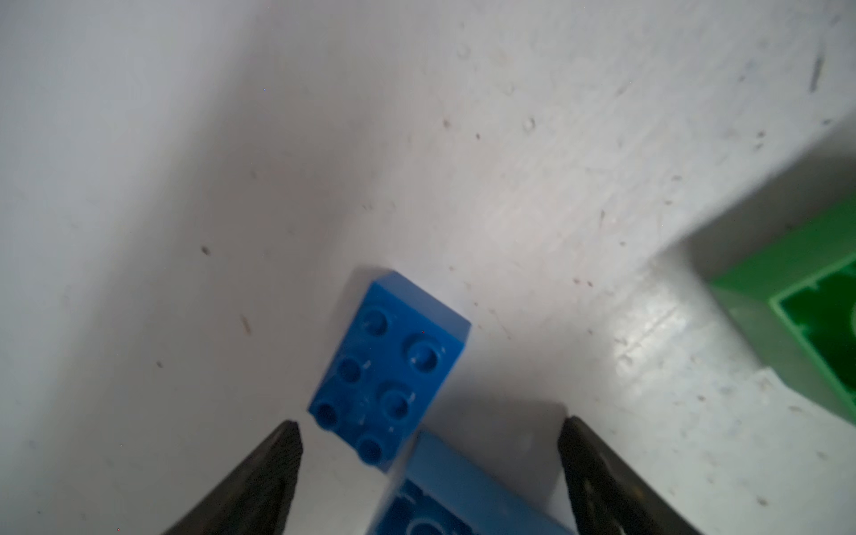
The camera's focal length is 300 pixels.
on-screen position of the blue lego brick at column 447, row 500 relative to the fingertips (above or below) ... Below
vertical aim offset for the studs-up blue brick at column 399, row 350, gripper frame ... Up by 2.8 centimetres
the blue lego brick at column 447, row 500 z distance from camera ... 8.6 centimetres
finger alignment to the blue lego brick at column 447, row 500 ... Right by 0.6 centimetres and down by 0.8 centimetres
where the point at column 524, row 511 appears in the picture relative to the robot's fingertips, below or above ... Below
